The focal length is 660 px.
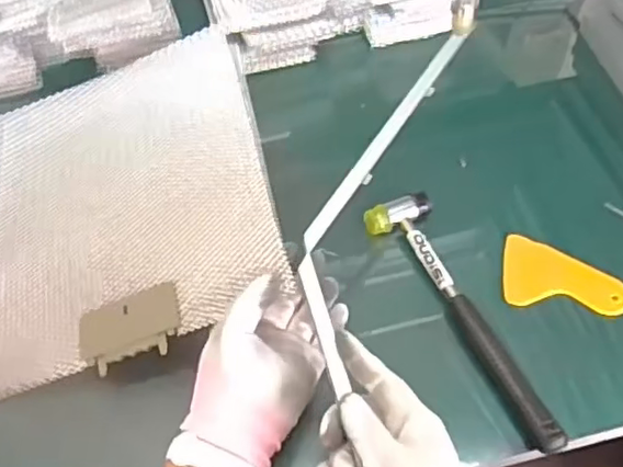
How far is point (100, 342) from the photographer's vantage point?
0.518 m

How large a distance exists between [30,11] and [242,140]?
25.4 centimetres

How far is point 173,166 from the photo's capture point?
1.967 ft

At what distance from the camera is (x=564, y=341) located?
89.9 centimetres

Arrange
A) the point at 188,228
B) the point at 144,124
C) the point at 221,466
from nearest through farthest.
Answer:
the point at 221,466 < the point at 188,228 < the point at 144,124

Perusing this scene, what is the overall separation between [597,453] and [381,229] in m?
0.803

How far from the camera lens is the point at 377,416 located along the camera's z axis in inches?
17.93

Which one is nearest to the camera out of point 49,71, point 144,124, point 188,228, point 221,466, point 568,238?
point 221,466

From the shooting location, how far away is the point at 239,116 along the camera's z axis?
0.598m

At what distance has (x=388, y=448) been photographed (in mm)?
433

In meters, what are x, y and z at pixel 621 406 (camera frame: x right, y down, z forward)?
(0.359, 0.200, 0.812)

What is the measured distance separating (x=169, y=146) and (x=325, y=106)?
278 mm

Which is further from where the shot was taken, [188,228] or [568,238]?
[568,238]

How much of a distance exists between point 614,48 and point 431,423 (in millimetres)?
483

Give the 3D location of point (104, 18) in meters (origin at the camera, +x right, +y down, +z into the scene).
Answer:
(-0.197, -0.205, 0.611)

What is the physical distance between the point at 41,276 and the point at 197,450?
23.3 cm

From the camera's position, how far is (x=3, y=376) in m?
0.525

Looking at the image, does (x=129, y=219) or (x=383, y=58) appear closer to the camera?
(x=129, y=219)

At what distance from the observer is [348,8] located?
775 millimetres

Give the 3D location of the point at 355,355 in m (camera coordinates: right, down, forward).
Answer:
(0.030, 0.084, 0.468)

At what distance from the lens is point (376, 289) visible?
1092 millimetres

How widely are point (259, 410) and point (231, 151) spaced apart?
0.234 meters

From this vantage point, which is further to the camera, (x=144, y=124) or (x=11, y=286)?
(x=144, y=124)
